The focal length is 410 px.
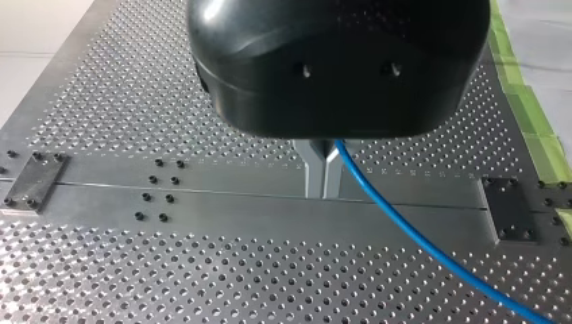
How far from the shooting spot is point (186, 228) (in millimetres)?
510

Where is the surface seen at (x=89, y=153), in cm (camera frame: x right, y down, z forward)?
(-28.7, -3.1, 58.8)

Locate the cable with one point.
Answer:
[420, 236]

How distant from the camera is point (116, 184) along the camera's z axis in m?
0.553

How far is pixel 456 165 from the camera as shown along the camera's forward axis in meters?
0.583

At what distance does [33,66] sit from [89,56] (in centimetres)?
9.8

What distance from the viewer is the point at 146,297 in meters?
0.454

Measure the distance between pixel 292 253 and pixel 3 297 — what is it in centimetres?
32.4

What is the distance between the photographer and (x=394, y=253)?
0.493 meters

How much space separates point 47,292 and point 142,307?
10.9cm

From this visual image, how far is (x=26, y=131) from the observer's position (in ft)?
2.014

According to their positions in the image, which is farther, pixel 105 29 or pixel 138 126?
pixel 105 29

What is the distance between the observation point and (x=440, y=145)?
0.608 metres

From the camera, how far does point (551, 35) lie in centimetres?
81.6

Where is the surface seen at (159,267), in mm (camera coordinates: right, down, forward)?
(-152, 108, 477)

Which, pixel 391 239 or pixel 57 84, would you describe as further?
pixel 57 84

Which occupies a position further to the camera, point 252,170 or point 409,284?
point 252,170

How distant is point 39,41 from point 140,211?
48.2cm
